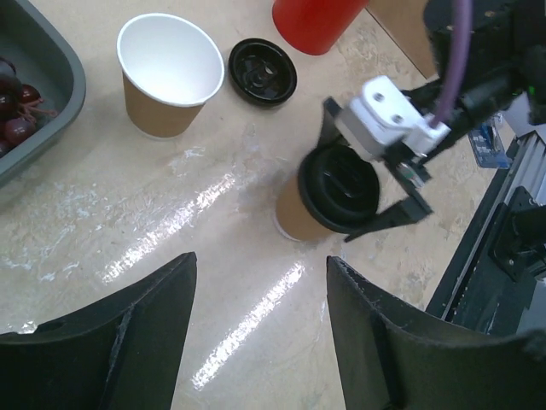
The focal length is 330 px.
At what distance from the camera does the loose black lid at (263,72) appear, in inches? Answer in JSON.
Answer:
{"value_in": 16.7}
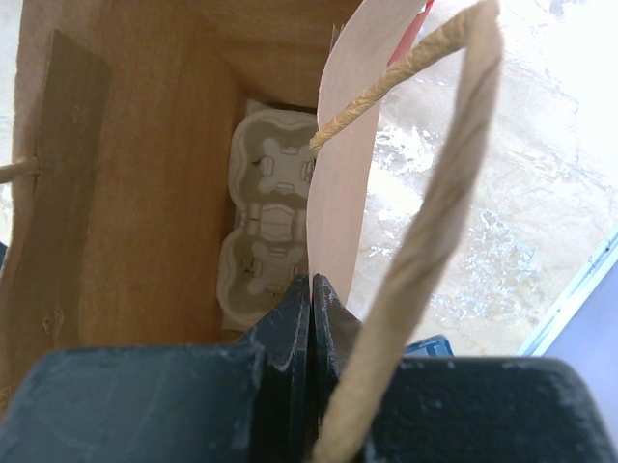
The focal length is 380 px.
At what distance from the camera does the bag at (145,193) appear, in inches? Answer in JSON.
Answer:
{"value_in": 8.1}
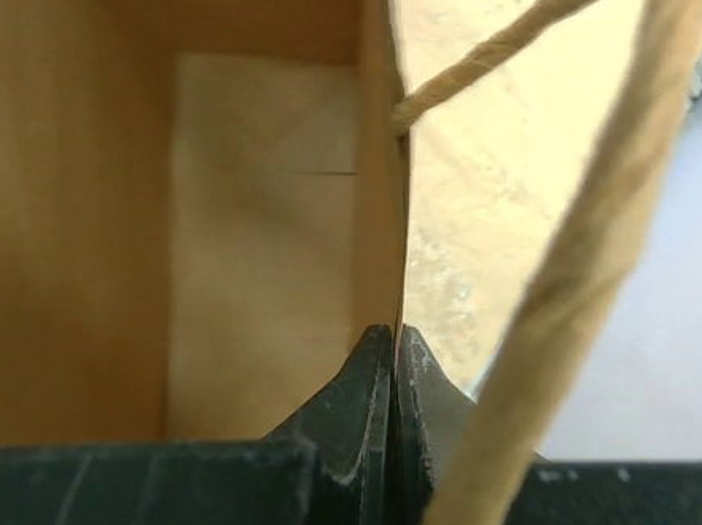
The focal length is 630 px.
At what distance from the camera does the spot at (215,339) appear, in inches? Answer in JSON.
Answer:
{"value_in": 16.5}
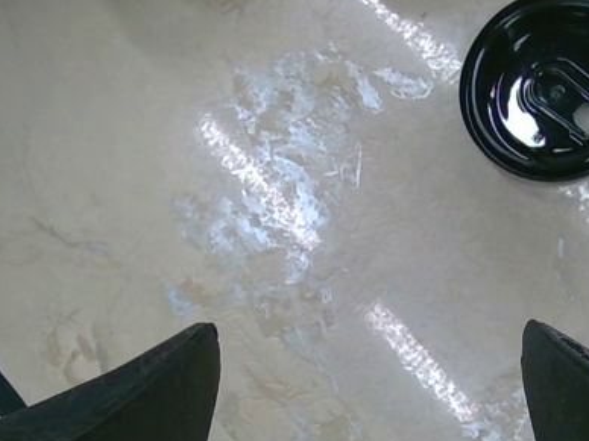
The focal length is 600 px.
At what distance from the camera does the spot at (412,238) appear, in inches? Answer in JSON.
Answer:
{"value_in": 12.5}
